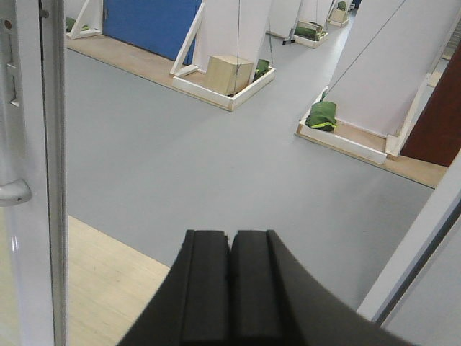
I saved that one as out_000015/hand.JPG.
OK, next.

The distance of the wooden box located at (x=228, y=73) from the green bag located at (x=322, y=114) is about 0.77 metres.
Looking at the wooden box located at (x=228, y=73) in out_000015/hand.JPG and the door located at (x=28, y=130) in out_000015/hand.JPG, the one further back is the wooden box.
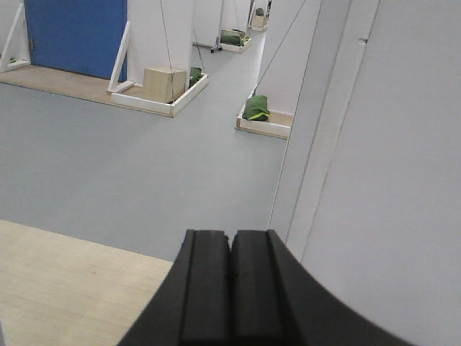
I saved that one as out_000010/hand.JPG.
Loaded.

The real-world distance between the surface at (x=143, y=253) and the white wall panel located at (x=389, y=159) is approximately 1.22 metres.
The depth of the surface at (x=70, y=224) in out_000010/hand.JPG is 1.59 metres.
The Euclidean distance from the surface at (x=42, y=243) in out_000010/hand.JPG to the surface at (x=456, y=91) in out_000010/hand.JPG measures 1.52 metres.
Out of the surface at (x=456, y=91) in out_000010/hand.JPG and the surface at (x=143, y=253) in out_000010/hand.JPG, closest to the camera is the surface at (x=456, y=91) in out_000010/hand.JPG.
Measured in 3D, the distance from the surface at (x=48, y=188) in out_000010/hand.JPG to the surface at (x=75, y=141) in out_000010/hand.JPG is 0.57 metres.
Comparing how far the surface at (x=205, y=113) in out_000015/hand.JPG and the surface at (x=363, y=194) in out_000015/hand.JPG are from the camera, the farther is the surface at (x=205, y=113) in out_000015/hand.JPG.
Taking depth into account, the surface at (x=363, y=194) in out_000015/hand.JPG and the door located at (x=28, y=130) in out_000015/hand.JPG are 2.03 metres apart.
